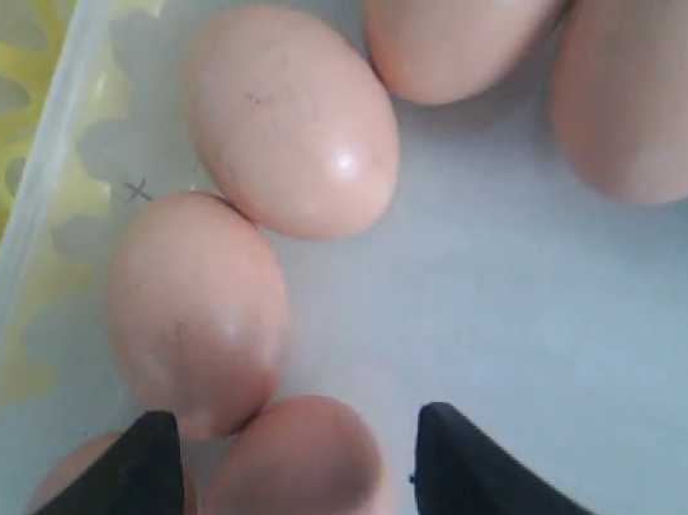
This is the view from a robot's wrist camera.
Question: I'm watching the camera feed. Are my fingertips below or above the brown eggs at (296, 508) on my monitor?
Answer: Above

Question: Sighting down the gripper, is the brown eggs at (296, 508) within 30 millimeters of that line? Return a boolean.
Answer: True

